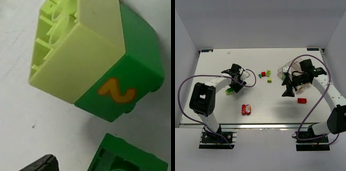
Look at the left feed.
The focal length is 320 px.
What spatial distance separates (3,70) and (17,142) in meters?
0.048

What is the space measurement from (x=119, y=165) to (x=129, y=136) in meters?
0.029

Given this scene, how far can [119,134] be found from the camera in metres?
0.169

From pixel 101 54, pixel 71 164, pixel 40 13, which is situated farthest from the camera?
pixel 71 164

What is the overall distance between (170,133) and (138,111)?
20mm

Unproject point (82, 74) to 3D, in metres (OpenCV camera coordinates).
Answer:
(-0.001, -0.003, 0.114)

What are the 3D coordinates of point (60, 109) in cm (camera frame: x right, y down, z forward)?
(-1.3, 1.3, 17.5)

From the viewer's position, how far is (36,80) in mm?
116

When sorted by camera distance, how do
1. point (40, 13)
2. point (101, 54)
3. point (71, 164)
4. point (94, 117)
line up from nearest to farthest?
point (101, 54) → point (40, 13) → point (94, 117) → point (71, 164)

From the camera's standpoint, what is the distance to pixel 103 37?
104 millimetres

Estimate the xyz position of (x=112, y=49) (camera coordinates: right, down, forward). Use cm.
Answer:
(0.9, -1.2, 10.7)

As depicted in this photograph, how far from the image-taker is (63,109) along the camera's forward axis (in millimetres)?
175

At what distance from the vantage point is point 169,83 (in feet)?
0.476

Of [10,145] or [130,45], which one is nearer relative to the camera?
[130,45]

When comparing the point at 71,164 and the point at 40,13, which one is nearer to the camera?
the point at 40,13

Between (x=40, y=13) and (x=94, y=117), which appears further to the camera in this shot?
(x=94, y=117)

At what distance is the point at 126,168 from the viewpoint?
14.0 centimetres

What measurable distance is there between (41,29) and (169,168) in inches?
3.82

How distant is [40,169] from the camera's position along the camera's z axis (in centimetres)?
12.5

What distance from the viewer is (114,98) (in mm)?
122

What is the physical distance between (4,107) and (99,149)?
2.81 inches

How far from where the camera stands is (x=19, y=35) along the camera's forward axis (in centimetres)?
16.3
